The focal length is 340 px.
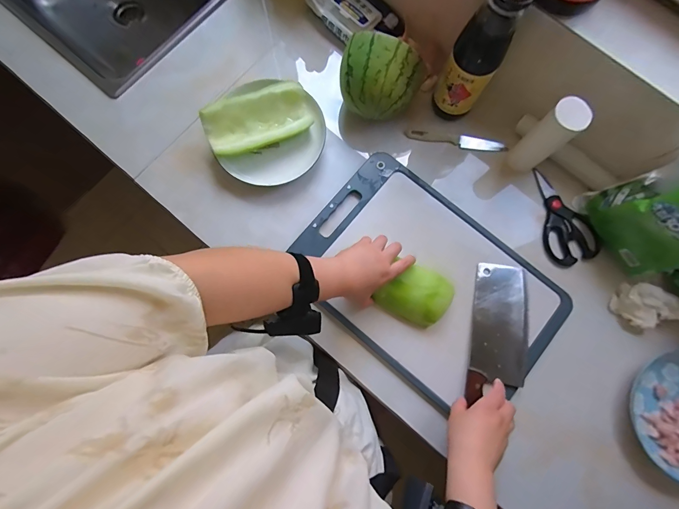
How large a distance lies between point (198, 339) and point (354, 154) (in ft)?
1.53

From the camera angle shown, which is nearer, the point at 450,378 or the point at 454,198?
the point at 450,378

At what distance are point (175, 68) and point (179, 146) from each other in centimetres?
15.1

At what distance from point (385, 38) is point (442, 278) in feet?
1.22

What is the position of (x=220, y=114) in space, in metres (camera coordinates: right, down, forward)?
(-0.196, -0.232, 0.560)

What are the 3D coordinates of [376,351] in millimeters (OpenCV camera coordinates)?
(61, 157, 550)

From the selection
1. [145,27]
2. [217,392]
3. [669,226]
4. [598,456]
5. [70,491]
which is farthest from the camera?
[145,27]

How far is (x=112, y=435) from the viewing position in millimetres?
146

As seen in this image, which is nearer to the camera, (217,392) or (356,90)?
(217,392)

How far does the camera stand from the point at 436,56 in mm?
622

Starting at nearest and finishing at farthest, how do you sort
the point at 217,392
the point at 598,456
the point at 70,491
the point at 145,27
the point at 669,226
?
the point at 70,491 < the point at 217,392 < the point at 669,226 < the point at 598,456 < the point at 145,27

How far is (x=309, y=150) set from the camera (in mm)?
592

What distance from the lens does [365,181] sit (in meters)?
0.60

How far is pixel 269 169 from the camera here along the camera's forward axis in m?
0.59

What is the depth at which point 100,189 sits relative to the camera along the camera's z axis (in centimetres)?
129.4

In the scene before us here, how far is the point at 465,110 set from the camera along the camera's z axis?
0.59m

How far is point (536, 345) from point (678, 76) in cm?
42.5

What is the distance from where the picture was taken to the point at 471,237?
58.6 cm

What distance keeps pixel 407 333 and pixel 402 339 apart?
14mm

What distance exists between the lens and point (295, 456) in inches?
8.74

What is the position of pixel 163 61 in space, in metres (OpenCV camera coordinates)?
(-0.327, -0.359, 0.627)

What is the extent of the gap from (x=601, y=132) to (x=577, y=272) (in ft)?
0.84

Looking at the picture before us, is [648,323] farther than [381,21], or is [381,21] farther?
[381,21]
